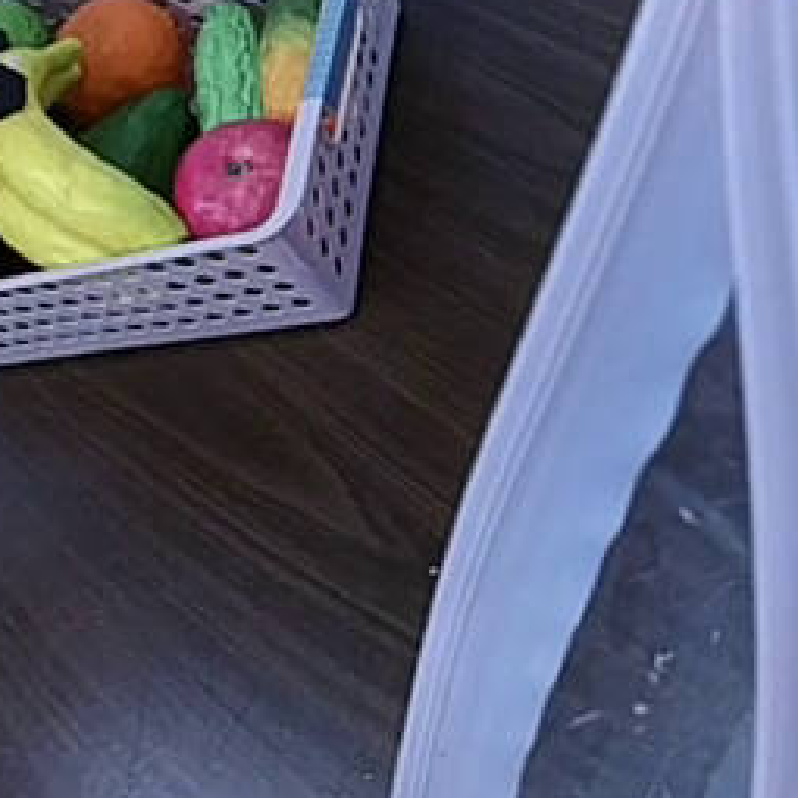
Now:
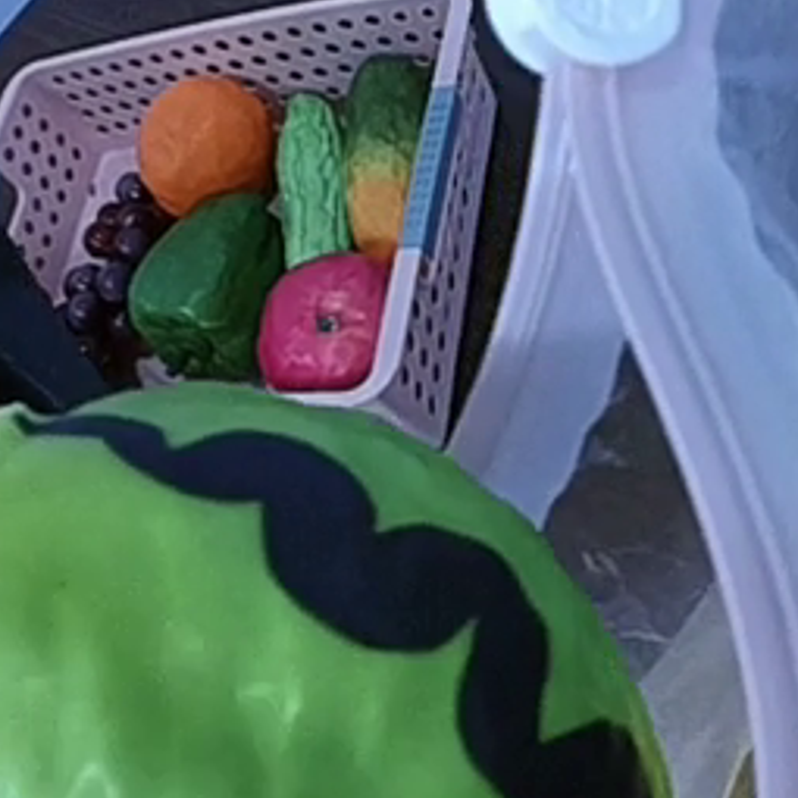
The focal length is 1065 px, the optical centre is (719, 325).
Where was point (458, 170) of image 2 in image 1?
[362, 49]
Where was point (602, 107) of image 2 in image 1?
moved
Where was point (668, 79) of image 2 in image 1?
moved
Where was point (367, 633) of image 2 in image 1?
moved
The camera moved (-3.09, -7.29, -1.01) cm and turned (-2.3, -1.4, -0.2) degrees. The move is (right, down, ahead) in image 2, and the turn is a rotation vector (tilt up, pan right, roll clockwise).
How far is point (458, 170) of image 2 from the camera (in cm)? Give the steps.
Same point in image 1: (362, 49)
Lens distortion: too large to triangulate
Estimated depth ≈ 44.2 cm
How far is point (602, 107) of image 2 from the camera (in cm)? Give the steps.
Same point in image 1: it moved, so can't triangulate
Estimated depth ≈ 8.1 cm
